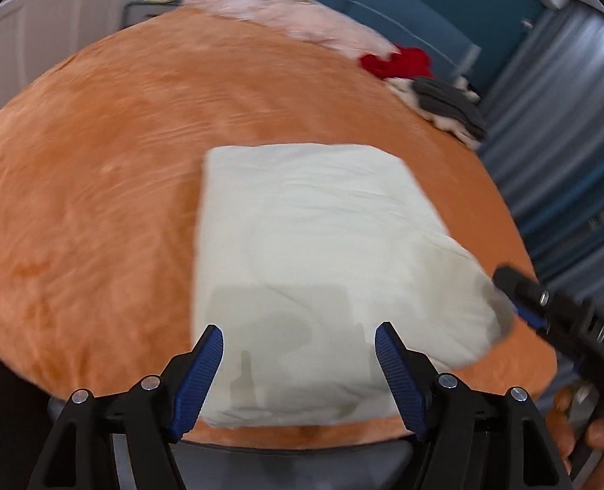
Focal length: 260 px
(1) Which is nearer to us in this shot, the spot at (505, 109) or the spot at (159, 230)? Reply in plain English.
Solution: Pretty sure it's the spot at (159, 230).
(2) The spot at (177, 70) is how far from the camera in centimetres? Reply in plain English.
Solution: The camera is 48.2 cm from the spot at (177, 70).
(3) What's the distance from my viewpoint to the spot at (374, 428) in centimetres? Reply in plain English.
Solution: Approximately 25.6 cm.
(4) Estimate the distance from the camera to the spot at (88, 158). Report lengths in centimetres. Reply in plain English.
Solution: 27.6 cm or so.
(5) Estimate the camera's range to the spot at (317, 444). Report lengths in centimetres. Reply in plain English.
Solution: It's roughly 22.6 cm from the lens.
